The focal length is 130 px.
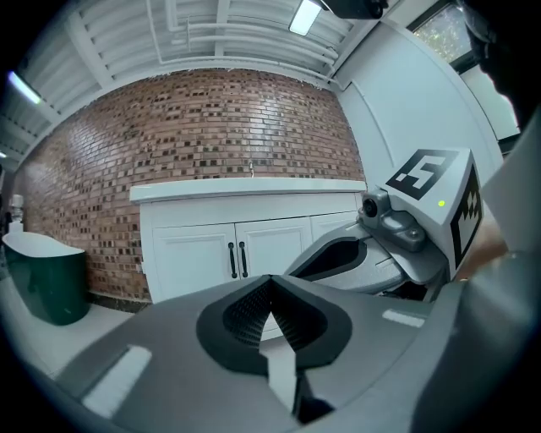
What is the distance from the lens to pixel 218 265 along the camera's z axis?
1.284 ft

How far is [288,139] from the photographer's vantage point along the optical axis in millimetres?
1048

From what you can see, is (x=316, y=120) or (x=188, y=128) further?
(x=316, y=120)

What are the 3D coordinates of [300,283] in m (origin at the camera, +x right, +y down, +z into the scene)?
(0.022, 0.052, 0.089)

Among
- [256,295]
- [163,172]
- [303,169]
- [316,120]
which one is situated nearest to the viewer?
[256,295]

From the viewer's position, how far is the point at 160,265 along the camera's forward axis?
33.4cm

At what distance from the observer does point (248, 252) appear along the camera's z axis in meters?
0.42

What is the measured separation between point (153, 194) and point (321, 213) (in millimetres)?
610

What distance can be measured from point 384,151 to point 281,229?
1.50 meters

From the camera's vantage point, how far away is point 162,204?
35.6 cm

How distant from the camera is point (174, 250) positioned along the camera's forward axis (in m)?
0.36

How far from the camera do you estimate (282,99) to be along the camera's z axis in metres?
1.09

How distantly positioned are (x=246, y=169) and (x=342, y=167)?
1.00m

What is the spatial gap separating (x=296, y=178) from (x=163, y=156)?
0.99 meters

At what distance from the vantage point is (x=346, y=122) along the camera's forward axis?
4.406ft

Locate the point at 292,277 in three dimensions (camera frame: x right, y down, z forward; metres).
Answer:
(0.018, 0.053, 0.100)

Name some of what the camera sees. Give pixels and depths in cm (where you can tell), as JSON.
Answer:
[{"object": "white countertop", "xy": [245, 187], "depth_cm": 39.8}, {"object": "brick wall", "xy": [169, 127], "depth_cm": 76.5}, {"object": "white cabinet", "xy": [254, 254], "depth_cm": 42.6}, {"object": "dark green bin", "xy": [46, 279]}]

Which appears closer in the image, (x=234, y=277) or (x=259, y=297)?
(x=259, y=297)
